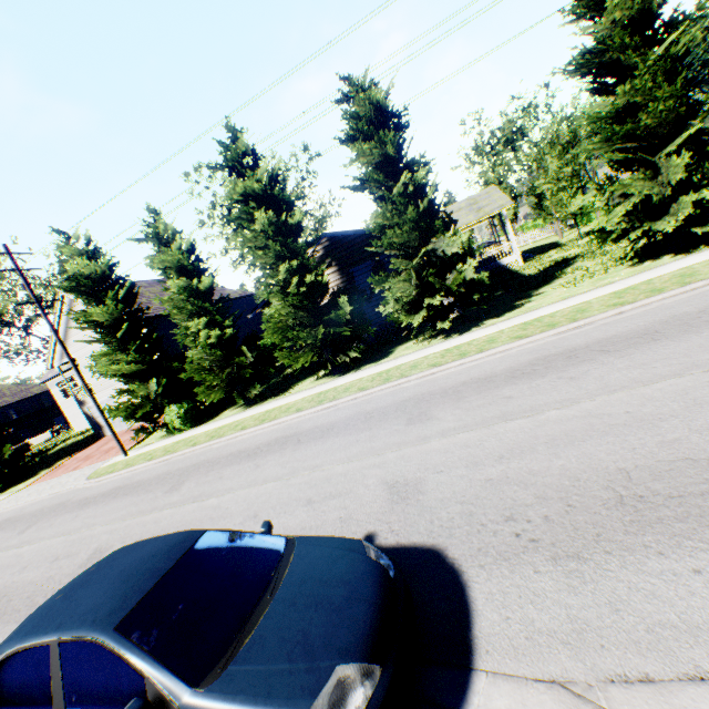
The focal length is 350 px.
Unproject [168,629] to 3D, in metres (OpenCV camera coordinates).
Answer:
(-1.54, 2.29, 2.94)

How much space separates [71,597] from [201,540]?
1255 mm

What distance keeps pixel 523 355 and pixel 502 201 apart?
21.1m

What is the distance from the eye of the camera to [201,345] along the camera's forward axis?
17188mm

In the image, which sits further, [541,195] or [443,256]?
[541,195]

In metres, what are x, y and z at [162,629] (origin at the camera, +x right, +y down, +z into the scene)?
(-1.60, 2.29, 2.94)

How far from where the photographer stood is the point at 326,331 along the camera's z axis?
1694 cm

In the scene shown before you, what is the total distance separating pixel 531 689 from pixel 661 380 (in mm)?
5296

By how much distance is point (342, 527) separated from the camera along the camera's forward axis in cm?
566

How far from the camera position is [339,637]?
2740mm

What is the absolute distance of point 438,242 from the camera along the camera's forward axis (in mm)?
13781

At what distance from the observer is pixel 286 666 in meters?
2.60

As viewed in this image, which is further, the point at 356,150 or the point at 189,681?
the point at 356,150

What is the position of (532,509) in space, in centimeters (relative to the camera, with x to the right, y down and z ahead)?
(221, 192, 441)

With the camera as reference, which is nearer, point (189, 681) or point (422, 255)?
point (189, 681)

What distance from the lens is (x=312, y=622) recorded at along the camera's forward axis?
2889mm

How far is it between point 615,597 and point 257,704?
303cm

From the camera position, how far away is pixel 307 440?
10.2m

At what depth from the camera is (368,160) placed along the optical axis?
13.5 m

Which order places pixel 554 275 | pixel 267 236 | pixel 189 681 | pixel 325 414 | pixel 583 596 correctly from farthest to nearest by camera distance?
pixel 554 275
pixel 267 236
pixel 325 414
pixel 583 596
pixel 189 681

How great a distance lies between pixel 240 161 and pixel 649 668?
17622 mm

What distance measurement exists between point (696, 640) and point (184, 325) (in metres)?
19.2

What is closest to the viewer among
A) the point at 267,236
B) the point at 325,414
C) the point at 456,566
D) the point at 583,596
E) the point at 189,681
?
the point at 189,681
